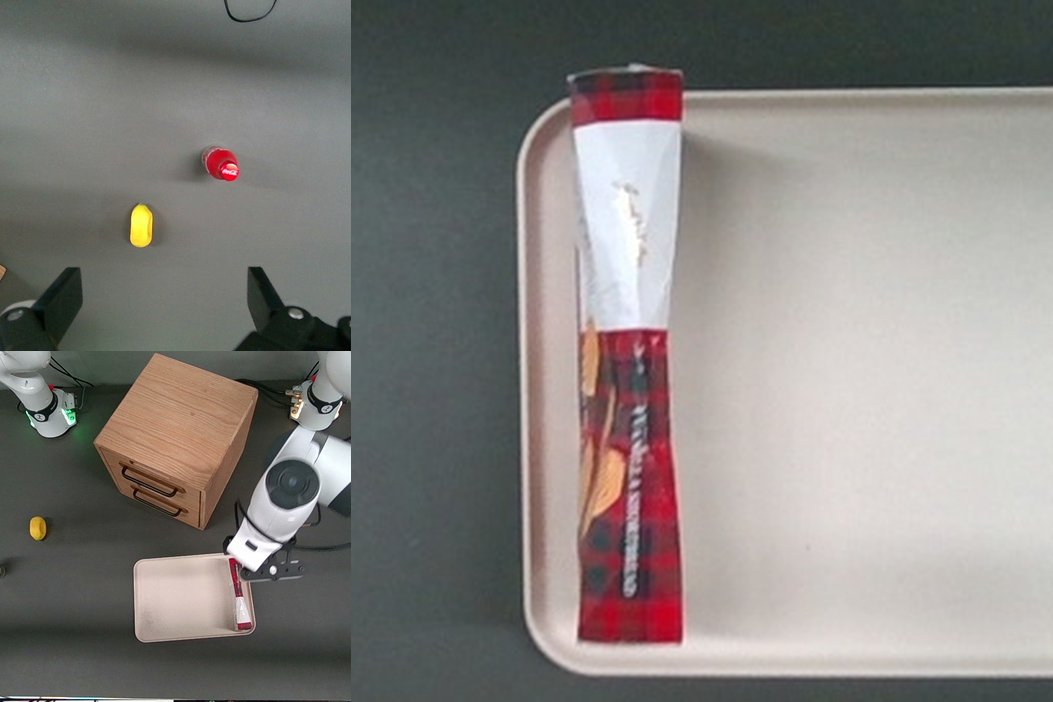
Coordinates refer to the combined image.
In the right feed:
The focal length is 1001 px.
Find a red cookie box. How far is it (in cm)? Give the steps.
Location: (627, 386)
Edges: (626, 70), (626, 643)
Span in the image = 643 - 70 = 573 px
True span ≈ 20.7 cm
Distance = focal length × true span / span in the image = 1001 × 20.7 / 573 = 36.2 cm
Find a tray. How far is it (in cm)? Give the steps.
Location: (989, 364)
Edges: (947, 676), (953, 89)
Span in the image = √((953 - 947)² + (676 - 89)²) = 587 px
True span ≈ 26.7 cm
Distance = focal length × true span / span in the image = 1001 × 26.7 / 587 = 45.5 cm
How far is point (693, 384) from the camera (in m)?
0.46
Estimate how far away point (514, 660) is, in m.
0.49
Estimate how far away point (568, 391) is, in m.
0.47
